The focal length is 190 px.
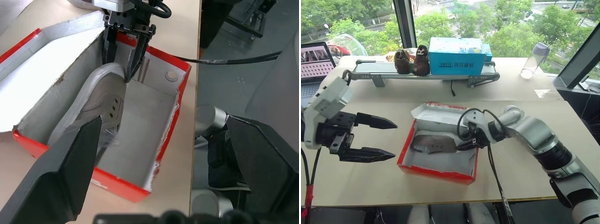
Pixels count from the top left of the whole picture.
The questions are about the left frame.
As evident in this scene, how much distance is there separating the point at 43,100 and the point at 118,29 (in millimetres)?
129

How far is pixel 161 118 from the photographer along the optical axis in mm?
285

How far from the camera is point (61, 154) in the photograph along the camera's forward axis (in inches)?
2.49

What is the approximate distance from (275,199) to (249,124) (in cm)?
3.1

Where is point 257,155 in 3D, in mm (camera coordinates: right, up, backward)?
(43, -17, -73)

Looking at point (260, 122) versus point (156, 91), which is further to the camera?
point (156, 91)

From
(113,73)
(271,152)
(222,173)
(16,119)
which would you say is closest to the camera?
(271,152)

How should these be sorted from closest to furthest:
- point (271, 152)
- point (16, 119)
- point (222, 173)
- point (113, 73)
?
1. point (271, 152)
2. point (16, 119)
3. point (113, 73)
4. point (222, 173)

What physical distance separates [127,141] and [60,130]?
9.5 centimetres

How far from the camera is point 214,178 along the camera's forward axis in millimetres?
383

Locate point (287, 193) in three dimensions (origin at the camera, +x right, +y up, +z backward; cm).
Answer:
(4.6, -2.7, -6.0)

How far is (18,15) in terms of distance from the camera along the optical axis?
12.25 inches

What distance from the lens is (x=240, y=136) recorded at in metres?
0.09

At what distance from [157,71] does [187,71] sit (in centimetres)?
4.8

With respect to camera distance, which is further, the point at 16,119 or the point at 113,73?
the point at 113,73

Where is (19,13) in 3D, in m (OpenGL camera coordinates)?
(-0.222, 0.171, -0.313)

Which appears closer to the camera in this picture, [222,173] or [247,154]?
[247,154]

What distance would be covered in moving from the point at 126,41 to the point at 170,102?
0.384 feet

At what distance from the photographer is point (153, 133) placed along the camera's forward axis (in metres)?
0.27

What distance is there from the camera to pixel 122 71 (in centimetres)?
25.2

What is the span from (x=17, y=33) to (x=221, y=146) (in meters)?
0.42

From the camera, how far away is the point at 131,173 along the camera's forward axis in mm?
238

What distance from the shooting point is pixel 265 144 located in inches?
2.75
